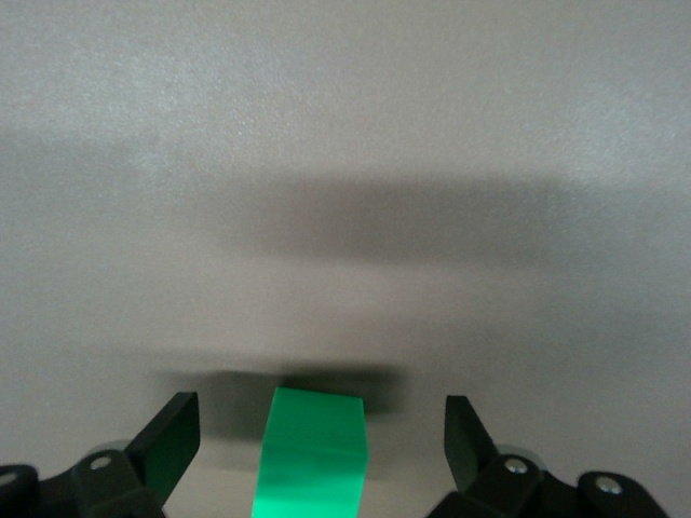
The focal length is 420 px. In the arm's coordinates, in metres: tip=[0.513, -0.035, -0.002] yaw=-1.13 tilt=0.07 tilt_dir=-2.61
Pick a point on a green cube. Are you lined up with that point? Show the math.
Green cube: pixel (312, 453)
Spot straight below the gripper: (322, 421)
Offset right in the picture ≈ -0.001 m
Offset up in the picture ≈ 0.010 m (measured in the arm's xy plane; from this camera angle, the point appears below the landing spot)
Picture right, in the arm's axes = (cos(yaw), sin(yaw)) = (cos(-1.13), sin(-1.13)) = (0.427, -0.904)
Picture up, in the arm's axes = (-sin(yaw), cos(yaw)) = (0.904, 0.427)
Move = offset right × picture right + offset up × picture up = -0.001 × (0.427, -0.904) + 0.010 × (0.904, 0.427) = (0.009, 0.005) m
Goal = tip + move = (0.513, -0.035) + (0.009, 0.005) = (0.522, -0.030) m
Distance to move = √(0.009² + 0.005²) = 0.010 m
Lined up (within 0.02 m)? 0.010 < 0.02, so yes
